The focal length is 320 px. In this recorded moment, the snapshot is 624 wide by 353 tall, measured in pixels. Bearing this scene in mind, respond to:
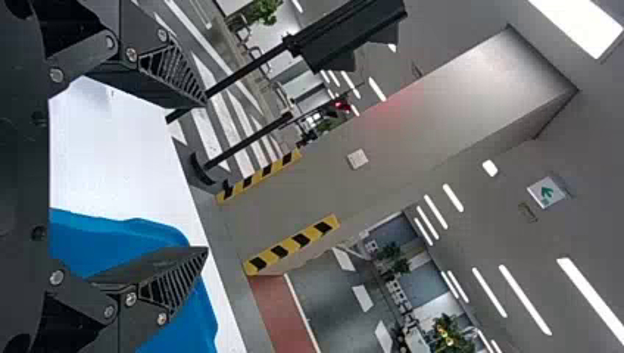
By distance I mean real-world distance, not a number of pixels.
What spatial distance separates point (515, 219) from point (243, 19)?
831.1 cm

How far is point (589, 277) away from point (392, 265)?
682.2cm

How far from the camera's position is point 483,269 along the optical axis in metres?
7.36

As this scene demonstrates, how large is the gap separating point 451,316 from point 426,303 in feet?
2.72

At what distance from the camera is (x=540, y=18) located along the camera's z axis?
2.15 m

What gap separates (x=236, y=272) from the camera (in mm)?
2316

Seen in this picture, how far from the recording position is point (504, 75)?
234.2cm

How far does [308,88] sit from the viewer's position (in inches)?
375.81

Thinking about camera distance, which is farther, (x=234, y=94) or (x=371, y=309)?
(x=371, y=309)

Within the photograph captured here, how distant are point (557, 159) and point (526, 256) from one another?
8.035 ft

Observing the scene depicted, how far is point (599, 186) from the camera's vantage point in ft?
8.11

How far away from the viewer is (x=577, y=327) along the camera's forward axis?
4.31m

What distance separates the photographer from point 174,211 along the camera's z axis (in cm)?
52.5

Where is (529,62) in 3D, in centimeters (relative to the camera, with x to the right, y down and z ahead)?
(155.2, -82.5, 232.0)

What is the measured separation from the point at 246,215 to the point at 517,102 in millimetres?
2178

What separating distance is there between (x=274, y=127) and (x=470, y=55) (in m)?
1.66

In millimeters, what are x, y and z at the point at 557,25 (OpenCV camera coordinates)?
(1534, -956, 2026)

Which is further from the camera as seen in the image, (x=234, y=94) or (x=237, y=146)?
(x=234, y=94)

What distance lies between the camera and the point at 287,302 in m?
3.06

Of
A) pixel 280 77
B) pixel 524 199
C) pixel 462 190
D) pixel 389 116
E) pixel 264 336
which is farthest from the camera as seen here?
pixel 280 77

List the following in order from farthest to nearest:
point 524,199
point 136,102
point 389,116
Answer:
point 524,199
point 389,116
point 136,102

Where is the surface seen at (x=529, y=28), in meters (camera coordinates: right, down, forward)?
(1.529, -1.057, 2.284)
